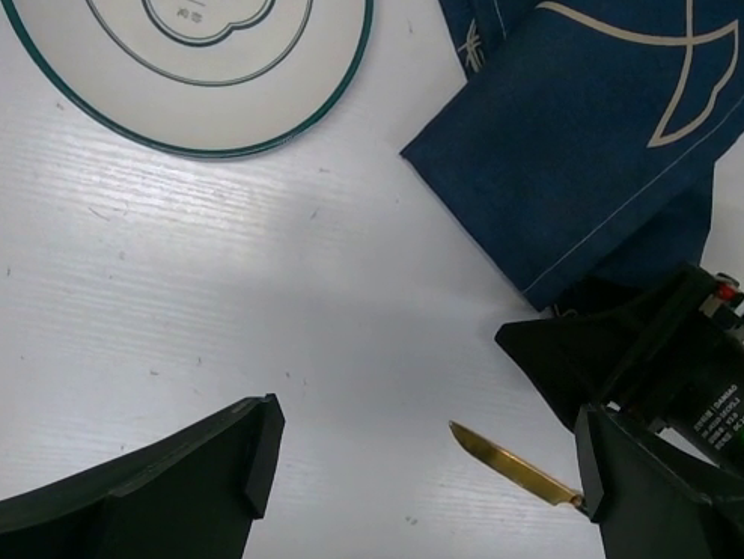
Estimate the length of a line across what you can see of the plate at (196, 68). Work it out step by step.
Real size ≈ 15.5 cm
Opposite edges: (42, 69), (356, 69)
Size in the image = 356 − 42 = 314 px
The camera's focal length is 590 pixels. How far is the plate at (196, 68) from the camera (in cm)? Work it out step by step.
Distance = focal length × real size / size in the image = 590 × 15.5 / 314 = 29.1 cm
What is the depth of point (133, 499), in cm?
8.9
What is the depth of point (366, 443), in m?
0.387
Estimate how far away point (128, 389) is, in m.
0.344
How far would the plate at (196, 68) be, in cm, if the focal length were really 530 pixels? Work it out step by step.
Distance = focal length × real size / size in the image = 530 × 15.5 / 314 = 26.2 cm
